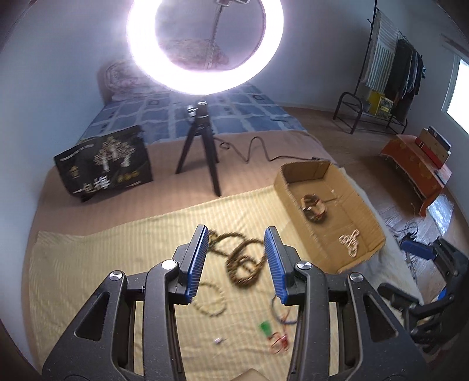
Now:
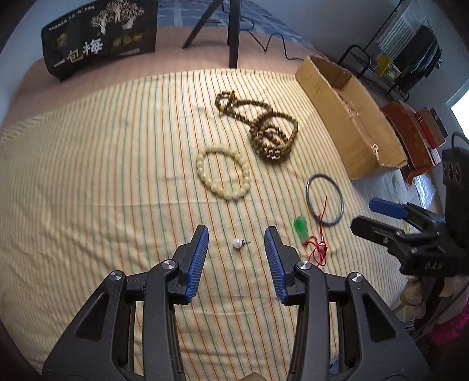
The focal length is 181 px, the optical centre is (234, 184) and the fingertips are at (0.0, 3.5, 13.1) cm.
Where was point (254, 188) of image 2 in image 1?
[230, 307]
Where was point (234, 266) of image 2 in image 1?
[215, 352]
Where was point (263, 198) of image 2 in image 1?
[236, 312]
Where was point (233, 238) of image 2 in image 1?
[215, 337]
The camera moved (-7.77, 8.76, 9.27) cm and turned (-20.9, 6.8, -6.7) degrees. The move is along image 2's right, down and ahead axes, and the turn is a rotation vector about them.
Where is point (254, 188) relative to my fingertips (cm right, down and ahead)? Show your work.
Same point in image 1: (230, 307)
Lens distortion: too large to triangulate
Depth ~ 19.4 cm
Right of the camera = (x - centre x) * depth / focal length = (254 - 234) * 19.4 / 181 = 2.1 cm
Down from the camera = (y - centre y) * depth / focal length = (188 - 184) * 19.4 / 181 = 0.4 cm
Offset = (right, down, depth) - fingertips = (2.1, 0.4, 19.4) - (0.0, 3.5, 13.1) = (2.1, -3.1, 6.3) cm
Is that point where the fingertips would close? no
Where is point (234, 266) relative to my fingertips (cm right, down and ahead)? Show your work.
Same point in image 1: (215, 352)
Lens distortion: too large to triangulate
Depth ~ 15.7 cm
Right of the camera ~ -0.1 cm
Down from the camera ~ 7.7 cm
Offset = (right, down, depth) - fingertips = (-0.1, 7.7, 15.7) - (0.0, 3.5, 13.1) = (-0.1, 4.2, 2.6) cm
Is that point where the fingertips would close? no
